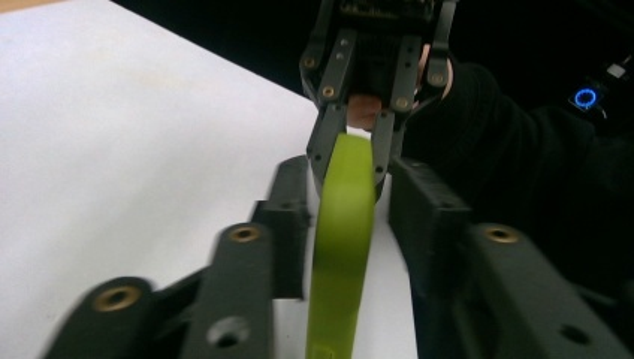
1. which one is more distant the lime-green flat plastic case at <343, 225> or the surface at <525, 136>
the surface at <525, 136>
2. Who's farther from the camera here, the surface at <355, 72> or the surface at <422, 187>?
the surface at <355, 72>
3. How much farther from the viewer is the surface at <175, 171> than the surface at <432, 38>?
12.8 cm
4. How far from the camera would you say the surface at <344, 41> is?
17.5 cm
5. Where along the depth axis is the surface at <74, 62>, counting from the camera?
33.9 cm
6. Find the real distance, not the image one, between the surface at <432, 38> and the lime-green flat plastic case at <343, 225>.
13.3 cm
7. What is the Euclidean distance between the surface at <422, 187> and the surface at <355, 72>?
12.6 cm
